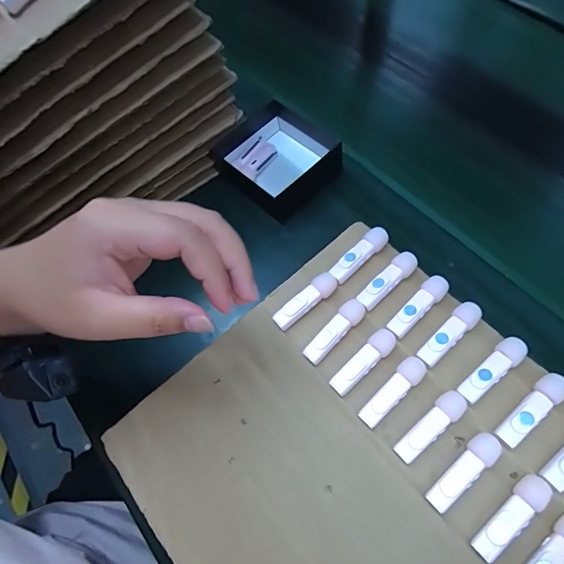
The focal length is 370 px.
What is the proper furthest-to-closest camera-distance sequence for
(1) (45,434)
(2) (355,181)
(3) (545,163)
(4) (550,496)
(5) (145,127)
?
(1) (45,434)
(3) (545,163)
(2) (355,181)
(5) (145,127)
(4) (550,496)

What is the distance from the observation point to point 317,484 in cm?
26.8

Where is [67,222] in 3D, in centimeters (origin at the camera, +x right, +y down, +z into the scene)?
(-10.3, -2.8, 19.0)

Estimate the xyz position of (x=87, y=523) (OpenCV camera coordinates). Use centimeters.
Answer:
(-18.1, 22.7, 35.1)

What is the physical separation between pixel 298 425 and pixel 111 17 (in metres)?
0.34

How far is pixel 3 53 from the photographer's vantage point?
278 mm

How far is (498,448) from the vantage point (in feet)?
0.81

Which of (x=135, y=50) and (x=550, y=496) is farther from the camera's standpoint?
(x=135, y=50)

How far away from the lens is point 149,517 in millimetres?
277

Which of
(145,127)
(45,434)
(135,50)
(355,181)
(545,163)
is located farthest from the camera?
(45,434)

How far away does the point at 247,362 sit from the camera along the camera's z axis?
319 mm

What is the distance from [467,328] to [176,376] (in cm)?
24.4

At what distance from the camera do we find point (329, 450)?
27.7 cm

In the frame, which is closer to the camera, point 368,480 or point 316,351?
point 368,480

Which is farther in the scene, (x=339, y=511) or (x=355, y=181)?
(x=355, y=181)

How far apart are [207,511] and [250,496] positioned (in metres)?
0.03

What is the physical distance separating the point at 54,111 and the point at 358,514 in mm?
388

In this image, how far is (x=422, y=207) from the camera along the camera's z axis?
425mm

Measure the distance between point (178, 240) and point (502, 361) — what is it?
0.815 ft

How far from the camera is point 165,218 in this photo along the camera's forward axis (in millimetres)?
184

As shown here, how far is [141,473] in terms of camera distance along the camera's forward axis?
29.2 cm

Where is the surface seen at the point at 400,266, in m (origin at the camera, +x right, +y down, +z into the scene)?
(0.103, -0.013, 0.321)

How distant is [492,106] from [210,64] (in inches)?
23.88
